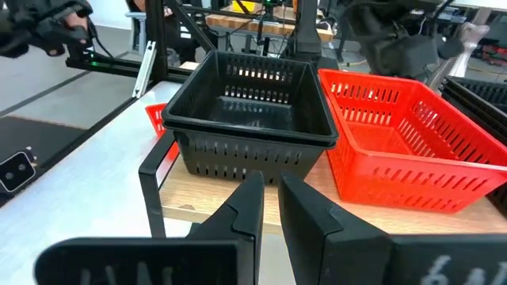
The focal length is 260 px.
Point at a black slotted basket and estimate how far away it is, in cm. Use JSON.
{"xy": [247, 117], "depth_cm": 28.5}
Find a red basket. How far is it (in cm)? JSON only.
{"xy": [416, 158], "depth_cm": 16.3}
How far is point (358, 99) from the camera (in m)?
0.292
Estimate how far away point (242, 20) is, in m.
1.003
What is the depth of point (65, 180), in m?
0.382
